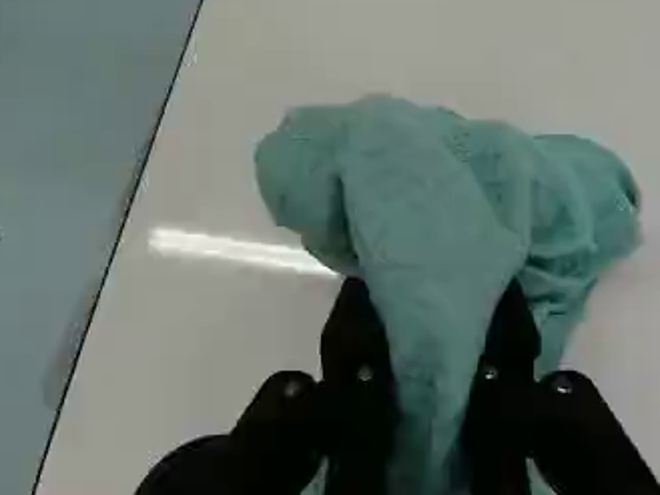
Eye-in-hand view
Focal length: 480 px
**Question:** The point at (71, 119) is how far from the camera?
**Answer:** 134 centimeters

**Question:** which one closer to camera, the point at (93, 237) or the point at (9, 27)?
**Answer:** the point at (93, 237)

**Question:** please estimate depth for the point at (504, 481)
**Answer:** 10 centimeters

